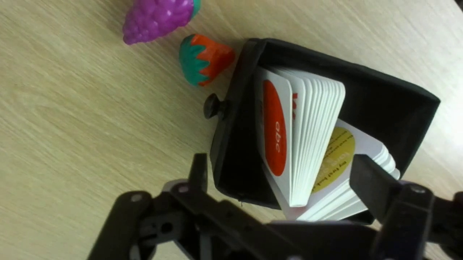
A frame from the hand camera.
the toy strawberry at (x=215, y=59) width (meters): 0.042
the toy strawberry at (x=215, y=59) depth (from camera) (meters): 0.225
